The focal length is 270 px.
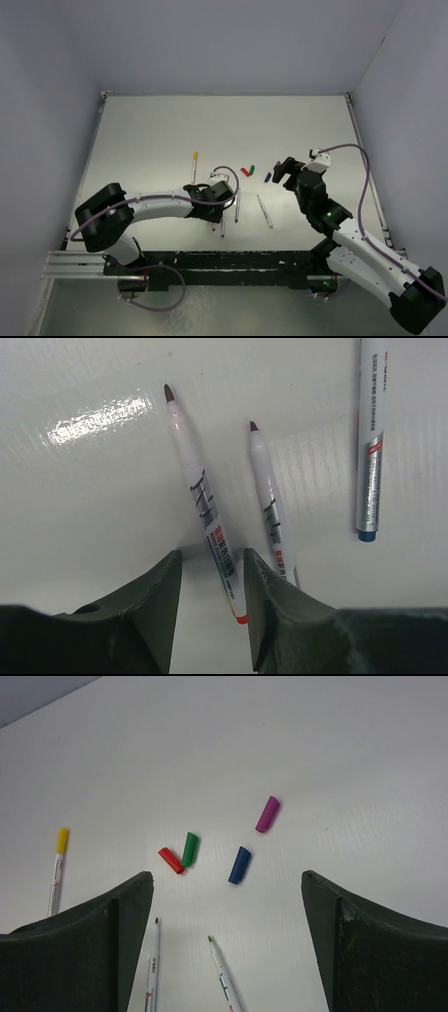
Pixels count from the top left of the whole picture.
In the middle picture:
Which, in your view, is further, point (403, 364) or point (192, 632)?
point (192, 632)

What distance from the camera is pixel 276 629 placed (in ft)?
0.21

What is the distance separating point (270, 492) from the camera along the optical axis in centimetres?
13.4

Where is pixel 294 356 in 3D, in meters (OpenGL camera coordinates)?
(0.028, 0.064, -0.114)

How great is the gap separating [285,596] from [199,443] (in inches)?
3.08

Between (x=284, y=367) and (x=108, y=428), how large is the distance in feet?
0.27

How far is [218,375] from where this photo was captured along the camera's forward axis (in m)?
0.12

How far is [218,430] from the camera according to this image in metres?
0.12

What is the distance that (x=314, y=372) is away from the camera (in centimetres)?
11.7

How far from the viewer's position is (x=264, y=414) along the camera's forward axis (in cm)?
12.2

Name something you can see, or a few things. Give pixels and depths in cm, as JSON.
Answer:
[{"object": "white pen", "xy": [203, 495], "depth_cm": 13.0}, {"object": "blue-ended pen", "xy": [371, 443], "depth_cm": 12.4}]

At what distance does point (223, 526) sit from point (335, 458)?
6.5 centimetres

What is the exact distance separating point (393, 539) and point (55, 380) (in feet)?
0.61

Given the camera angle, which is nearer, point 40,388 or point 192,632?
point 40,388

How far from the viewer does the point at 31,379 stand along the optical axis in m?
0.11

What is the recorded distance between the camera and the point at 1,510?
0.13m

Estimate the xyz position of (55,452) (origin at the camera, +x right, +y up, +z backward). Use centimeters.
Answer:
(-7.9, 2.5, -12.3)
